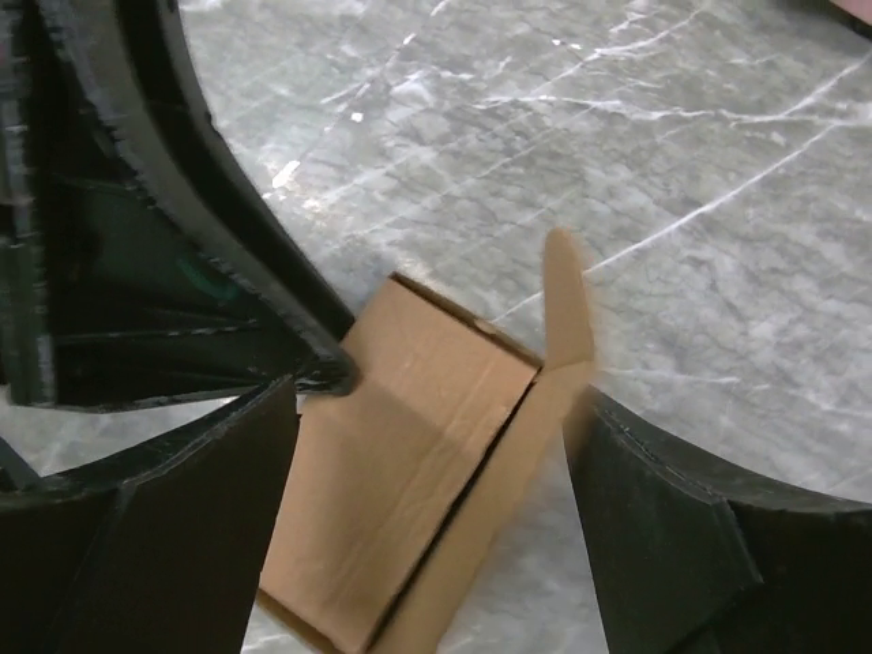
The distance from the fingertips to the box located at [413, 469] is 3.1 centimeters.
